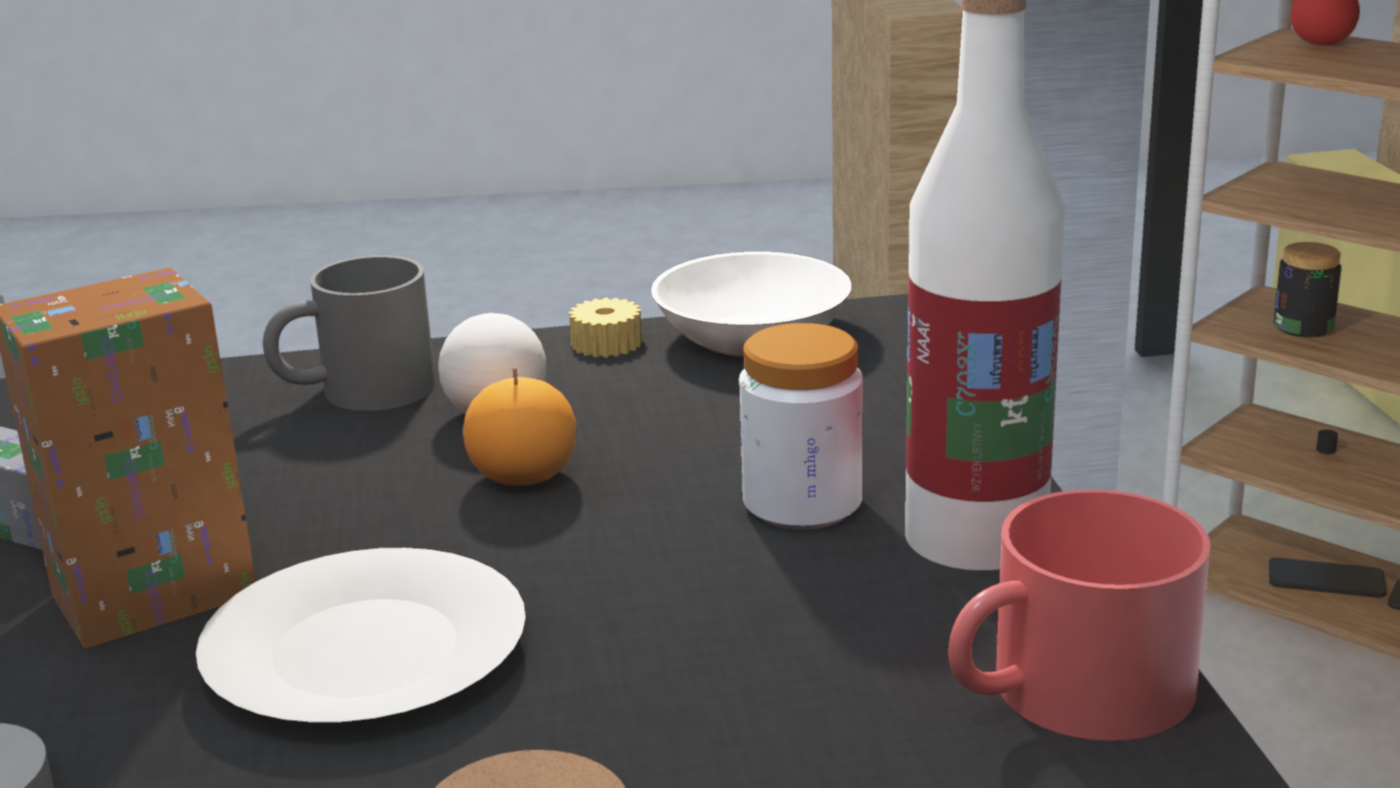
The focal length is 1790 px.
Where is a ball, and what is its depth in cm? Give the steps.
Position in the image: (488, 356)
Edge pixels: (440, 377), (536, 338)
Span in pixels = √((536 - 440)² + (377 - 338)²) = 104 px
Physical span ≈ 6.3 cm
Distance = focal length · physical span / span in pixels = 1790 · 6.3 / 104 = 108.4 cm
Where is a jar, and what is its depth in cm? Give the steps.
Position in the image: (801, 425)
Edge pixels: (801, 323), (801, 529)
Span in pixels = 529 - 323 = 206 px
Physical span ≈ 11.2 cm
Distance = focal length · physical span / span in pixels = 1790 · 11.2 / 206 = 97.3 cm
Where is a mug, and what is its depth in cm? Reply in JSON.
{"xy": [1093, 630], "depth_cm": 76.7}
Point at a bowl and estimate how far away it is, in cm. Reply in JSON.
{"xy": [748, 296], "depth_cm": 125.9}
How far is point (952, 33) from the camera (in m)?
3.08
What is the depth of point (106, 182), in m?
4.23
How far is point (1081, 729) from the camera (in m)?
0.79
